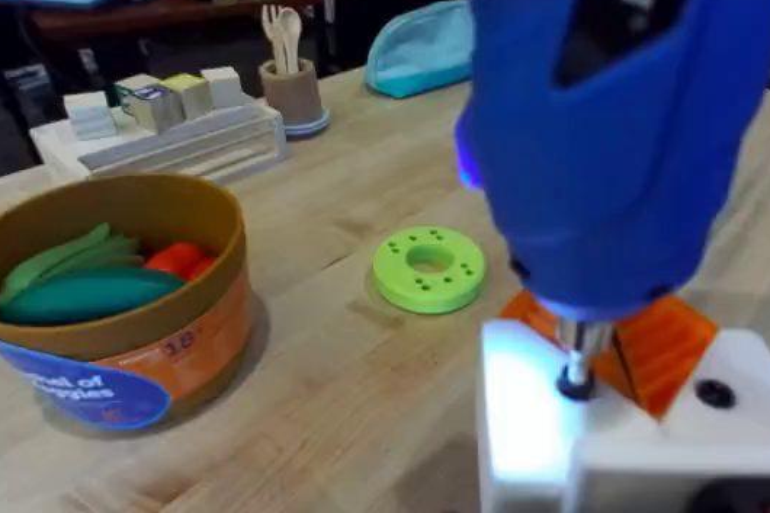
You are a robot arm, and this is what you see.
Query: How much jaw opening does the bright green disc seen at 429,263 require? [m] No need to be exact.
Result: Around 0.08 m across.
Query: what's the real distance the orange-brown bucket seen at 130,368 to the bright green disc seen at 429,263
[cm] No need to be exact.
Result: About 23 cm apart.
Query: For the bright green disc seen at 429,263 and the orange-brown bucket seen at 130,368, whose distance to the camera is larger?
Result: I think the bright green disc.
